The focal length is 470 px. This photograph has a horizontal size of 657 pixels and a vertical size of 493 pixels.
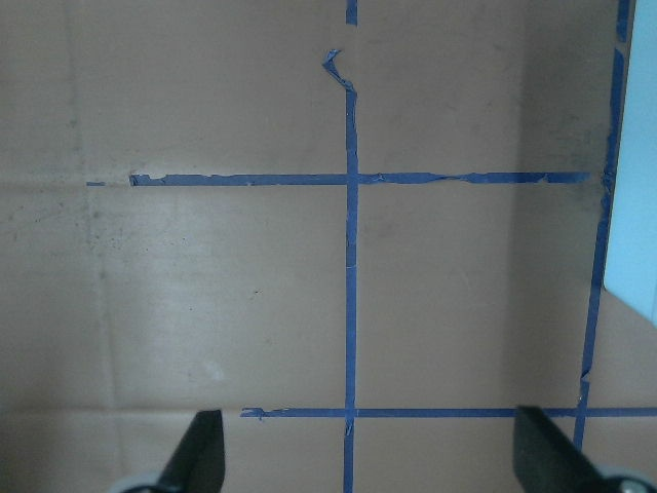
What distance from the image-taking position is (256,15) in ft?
1.363

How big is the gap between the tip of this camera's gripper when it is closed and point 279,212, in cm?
31.2

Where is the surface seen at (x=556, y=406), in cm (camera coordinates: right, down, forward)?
(22.9, 16.8, 48.9)

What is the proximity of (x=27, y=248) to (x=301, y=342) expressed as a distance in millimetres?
284

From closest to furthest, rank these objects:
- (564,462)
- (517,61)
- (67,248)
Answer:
(564,462)
(517,61)
(67,248)

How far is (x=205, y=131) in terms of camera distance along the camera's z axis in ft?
1.434

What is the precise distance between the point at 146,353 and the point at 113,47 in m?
0.294

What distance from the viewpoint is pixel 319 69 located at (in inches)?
16.70

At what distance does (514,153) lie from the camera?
1.433 ft

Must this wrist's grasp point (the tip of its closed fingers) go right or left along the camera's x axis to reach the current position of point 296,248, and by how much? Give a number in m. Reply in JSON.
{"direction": "left", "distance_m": 0.048}

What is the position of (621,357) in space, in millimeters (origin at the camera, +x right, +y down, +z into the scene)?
(289, 116, 477)

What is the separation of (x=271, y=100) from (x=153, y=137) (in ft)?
0.377

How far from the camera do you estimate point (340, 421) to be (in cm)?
49.6

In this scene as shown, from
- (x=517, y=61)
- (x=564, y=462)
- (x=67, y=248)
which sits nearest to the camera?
(x=564, y=462)

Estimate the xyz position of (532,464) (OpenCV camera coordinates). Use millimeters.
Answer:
(55, 61, 131)

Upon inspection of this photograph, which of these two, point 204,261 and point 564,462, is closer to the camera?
point 564,462

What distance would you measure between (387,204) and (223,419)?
282 millimetres

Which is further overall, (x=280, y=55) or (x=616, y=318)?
(x=616, y=318)

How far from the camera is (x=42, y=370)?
1.605 feet

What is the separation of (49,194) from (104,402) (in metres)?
0.220

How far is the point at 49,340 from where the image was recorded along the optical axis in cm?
48.2

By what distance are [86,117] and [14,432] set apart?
0.347 m

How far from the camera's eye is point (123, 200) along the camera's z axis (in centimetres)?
45.1

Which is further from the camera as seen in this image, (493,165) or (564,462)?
(493,165)

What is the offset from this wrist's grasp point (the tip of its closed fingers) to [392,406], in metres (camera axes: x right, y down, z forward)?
(0.049, 0.109, 0.332)

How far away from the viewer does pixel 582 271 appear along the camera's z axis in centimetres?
45.9

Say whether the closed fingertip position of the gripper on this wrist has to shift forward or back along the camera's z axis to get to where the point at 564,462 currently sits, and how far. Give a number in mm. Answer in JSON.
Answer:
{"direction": "back", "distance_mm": 46}
